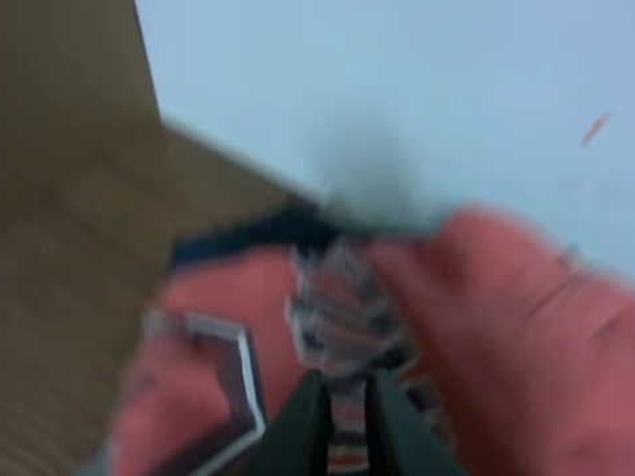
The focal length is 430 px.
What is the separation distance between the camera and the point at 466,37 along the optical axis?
246 mm

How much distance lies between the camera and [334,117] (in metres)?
0.339

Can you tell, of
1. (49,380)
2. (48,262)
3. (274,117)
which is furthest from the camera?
(274,117)

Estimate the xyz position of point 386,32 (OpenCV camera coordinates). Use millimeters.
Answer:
(45, -131, 270)

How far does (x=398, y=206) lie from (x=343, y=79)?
0.113 metres

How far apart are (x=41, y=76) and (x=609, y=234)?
426mm

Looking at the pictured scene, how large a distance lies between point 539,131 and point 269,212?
0.744ft

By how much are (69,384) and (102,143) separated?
0.222 metres

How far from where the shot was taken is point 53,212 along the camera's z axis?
0.361 metres

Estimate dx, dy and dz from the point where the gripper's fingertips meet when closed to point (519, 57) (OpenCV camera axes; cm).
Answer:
(10.9, -13.7, 14.2)

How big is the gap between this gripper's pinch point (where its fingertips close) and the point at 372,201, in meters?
0.291

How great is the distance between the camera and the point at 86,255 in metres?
0.341

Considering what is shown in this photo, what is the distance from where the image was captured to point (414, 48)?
267 mm

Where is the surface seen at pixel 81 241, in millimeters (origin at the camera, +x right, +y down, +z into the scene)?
(-183, 3, 348)

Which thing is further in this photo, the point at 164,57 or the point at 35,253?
the point at 164,57

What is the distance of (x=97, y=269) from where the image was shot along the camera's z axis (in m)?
0.334

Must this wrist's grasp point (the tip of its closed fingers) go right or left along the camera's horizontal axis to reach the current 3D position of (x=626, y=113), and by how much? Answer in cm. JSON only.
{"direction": "right", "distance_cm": 16.5}

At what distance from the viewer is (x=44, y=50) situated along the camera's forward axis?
33.1 cm

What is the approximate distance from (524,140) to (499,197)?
0.161 ft

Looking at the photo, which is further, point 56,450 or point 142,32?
point 142,32

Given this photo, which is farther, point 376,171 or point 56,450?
point 376,171

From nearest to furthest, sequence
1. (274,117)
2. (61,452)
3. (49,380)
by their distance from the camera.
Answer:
1. (61,452)
2. (49,380)
3. (274,117)

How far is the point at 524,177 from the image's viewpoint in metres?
0.281

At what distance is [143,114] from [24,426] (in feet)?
0.945

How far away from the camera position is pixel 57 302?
315mm

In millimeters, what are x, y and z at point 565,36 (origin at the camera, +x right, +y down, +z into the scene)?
(132, -108, 219)

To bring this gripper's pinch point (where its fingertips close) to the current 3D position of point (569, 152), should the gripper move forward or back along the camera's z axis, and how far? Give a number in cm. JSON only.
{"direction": "forward", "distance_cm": 15.9}
